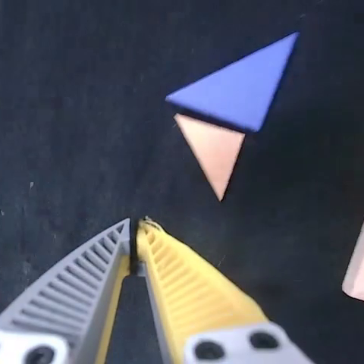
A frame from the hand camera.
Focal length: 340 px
Measured from the camera, the violet-blue triangle at (236, 86) is 0.162 metres away.
From the viewpoint of this photo, the small tan triangle at (211, 151) is 0.169 metres away.
The camera is separated from the spot at pixel (301, 28) by 0.165 metres.
In this image, the depth of the spot at pixel (81, 151) is roughly 0.174 metres.
The depth at the spot at pixel (58, 22) is 0.164 metres.
The estimated depth of the spot at pixel (255, 26) from the camera is 0.165 metres.
The estimated depth of the spot at pixel (159, 186) from the camera is 0.176 metres.
